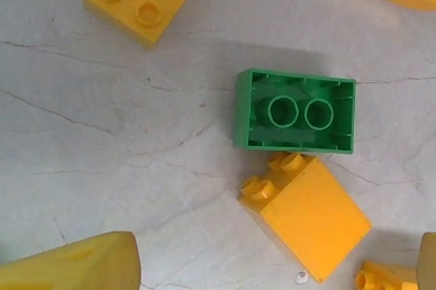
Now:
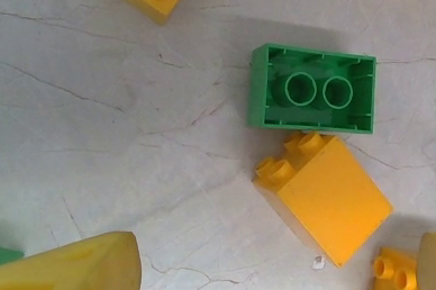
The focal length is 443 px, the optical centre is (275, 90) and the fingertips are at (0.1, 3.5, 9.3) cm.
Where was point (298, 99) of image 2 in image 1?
[281, 121]
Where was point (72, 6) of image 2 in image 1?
[63, 33]
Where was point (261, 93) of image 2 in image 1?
[245, 116]
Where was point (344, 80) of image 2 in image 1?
[325, 102]
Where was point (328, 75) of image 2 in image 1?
[310, 97]
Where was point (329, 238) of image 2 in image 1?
[311, 254]
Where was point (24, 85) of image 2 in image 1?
[16, 110]
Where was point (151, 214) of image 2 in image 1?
[140, 232]
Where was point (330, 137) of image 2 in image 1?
[311, 158]
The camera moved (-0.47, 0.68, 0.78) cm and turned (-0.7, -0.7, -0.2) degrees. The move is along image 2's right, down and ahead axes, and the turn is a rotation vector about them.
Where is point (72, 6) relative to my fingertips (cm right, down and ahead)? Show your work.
Match in image 1: (63, 33)
Lens distortion: small
With the camera's turn undone = (63, 33) rotated by (0.7, 0.7, 0.2) degrees = (69, 27)
Shift in y = 27 − 6 = 21 px
Pixels from centre = 27 − 90 = -63 px
Depth = (focal length × move down − pixels from centre × move ahead) ÷ shift = (443 × 0.68 − (-63) × 0.78) ÷ 21 = (301.24 − (-49.14)) ÷ 21 = 350.38 ÷ 21 = 16.7 cm
Right of the camera = (x − centre x) × depth ÷ focal length = (72 − 275) × 16.7 ÷ 443 = -7.7 cm
Down from the camera = (y − centre y) × depth ÷ focal length = (6 − 90) × 16.7 ÷ 443 = -3.2 cm
Offset = (right, down, depth) − fingertips = (-7.7, -3.2, 16.7) − (0.1, 3.5, 9.3) = (-7.8, -6.7, 7.4) cm
If I closed now, would that point be between the fingertips? no
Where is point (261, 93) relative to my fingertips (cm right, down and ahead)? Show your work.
Match in image 1: (245, 116)
Lens distortion: small
With the camera's turn undone = (245, 116) rotated by (0.7, 0.7, 0.2) degrees = (250, 110)
Shift in y = 110 − 93 = 17 px
Pixels from centre = 110 − 90 = 20 px
Depth = (focal length × move down − pixels from centre × move ahead) ÷ shift = (443 × 0.68 − 20 × 0.78) ÷ 17 = (301.24 − 15.6) ÷ 17 = 285.64 ÷ 17 = 16.8 cm
Right of the camera = (x − centre x) × depth ÷ focal length = (261 − 275) × 16.8 ÷ 443 = -0.5 cm
Down from the camera = (y − centre y) × depth ÷ focal length = (93 − 90) × 16.8 ÷ 443 = 0.1 cm
Offset = (right, down, depth) − fingertips = (-0.5, 0.1, 16.8) − (0.1, 3.5, 9.3) = (-0.6, -3.4, 7.5) cm
If I closed now, would that point be between the fingertips? no
